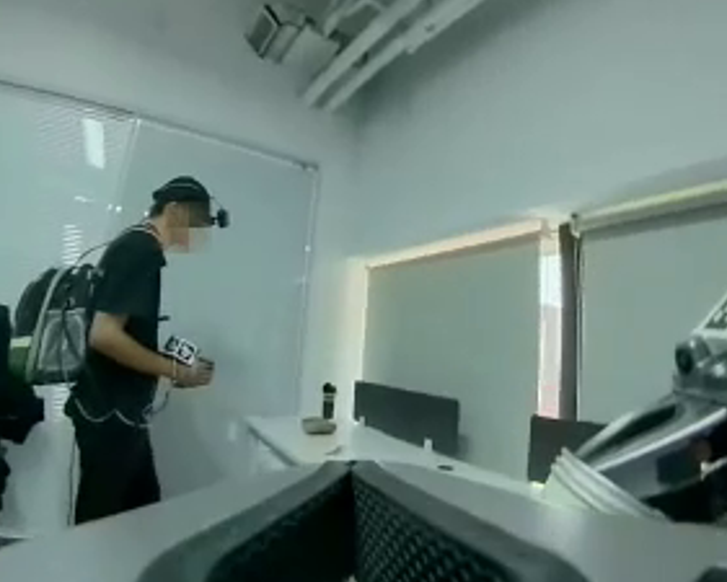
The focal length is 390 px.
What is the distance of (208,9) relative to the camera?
1.978 meters

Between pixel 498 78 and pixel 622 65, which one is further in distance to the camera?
pixel 498 78

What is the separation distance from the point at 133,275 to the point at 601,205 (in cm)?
158.8

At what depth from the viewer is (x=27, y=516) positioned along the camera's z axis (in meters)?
1.356

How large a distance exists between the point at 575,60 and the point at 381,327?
1621 millimetres

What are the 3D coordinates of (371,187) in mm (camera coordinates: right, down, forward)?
(49, -629, 2324)

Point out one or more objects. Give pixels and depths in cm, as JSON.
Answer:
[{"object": "cup", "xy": [591, 492], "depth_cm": 18.8}, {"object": "person", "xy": [141, 363], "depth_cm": 103.3}]

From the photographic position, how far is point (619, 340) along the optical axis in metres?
1.218

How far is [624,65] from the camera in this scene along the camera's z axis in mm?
1152

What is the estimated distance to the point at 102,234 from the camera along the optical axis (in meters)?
1.688

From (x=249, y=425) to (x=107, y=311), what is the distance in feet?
3.615

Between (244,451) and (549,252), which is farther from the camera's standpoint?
(244,451)

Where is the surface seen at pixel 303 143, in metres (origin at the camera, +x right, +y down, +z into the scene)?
(-0.367, -0.920, 2.324)

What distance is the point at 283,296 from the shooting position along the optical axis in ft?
7.174

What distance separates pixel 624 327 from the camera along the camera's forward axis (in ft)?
3.969

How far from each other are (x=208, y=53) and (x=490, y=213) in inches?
72.77

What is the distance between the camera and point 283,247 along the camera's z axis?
221.1 centimetres

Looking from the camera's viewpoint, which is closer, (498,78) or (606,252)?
(606,252)
